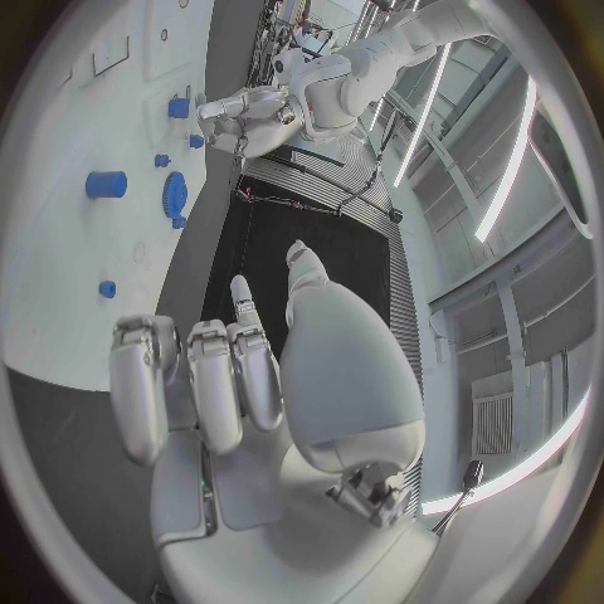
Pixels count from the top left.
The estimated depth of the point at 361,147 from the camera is 240 centimeters.
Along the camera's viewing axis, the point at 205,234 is 46 centimeters out.
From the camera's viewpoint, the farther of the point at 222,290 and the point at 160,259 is the point at 222,290.
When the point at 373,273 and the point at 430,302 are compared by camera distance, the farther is the point at 430,302.
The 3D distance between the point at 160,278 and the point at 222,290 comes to 64 centimeters.
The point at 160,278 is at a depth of 23 centimeters.
